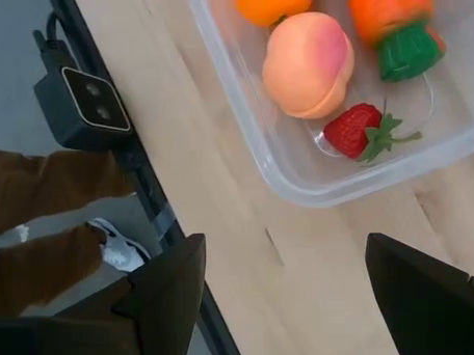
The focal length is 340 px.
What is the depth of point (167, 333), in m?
0.073
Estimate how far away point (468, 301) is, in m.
0.063
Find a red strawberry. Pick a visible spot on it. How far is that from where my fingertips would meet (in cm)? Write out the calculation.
Where the fingertips would meet: pixel (292, 246), depth ≈ 10.9 cm
Red strawberry: pixel (356, 131), depth ≈ 18.7 cm
Ahead = object depth − fingertip depth = 18.7 − 10.9 = 7.8 cm
Right of the fingertips ≈ 4.3 cm
Down from the fingertips ≈ -5.1 cm
Straight-line distance = √(ahead² + right² + down²) = √(7.8² + 4.3² + (-5.1)²) = 10.3 cm
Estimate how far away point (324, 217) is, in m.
0.220
